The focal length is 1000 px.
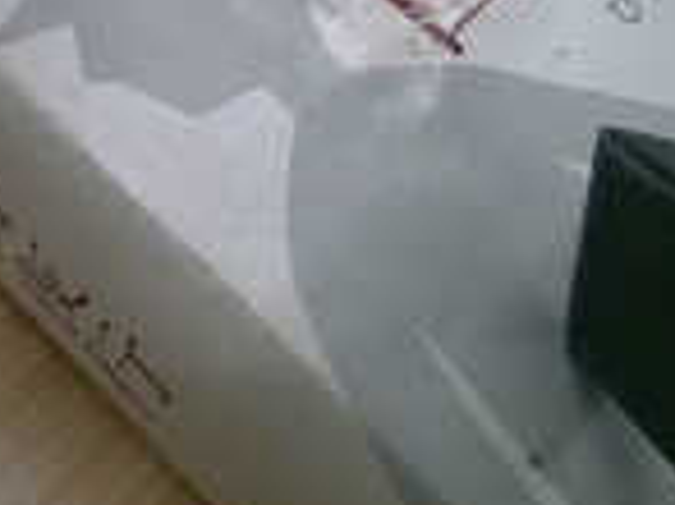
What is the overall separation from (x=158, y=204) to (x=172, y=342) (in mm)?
15

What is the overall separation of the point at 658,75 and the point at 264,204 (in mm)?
47

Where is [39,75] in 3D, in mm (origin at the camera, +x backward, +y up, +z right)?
(-109, 20, -34)

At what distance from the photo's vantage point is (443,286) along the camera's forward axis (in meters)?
0.10

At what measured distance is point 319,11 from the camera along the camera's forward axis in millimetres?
123

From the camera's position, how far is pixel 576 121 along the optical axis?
0.12 m

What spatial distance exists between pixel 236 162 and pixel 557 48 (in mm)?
38

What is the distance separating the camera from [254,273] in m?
0.11

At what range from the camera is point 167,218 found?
0.11m

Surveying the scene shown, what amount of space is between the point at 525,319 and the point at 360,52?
0.109 feet

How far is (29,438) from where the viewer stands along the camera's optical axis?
12.7cm

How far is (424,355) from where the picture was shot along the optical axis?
0.10m

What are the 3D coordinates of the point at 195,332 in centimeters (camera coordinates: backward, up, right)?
(-10.9, -0.9, -1.5)

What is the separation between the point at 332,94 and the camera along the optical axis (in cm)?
11.5

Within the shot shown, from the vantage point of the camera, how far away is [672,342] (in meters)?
0.09

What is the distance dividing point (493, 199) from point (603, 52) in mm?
25

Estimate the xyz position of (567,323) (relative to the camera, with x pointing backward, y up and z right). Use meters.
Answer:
(-0.104, -0.006, 0.021)

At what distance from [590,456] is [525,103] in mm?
37
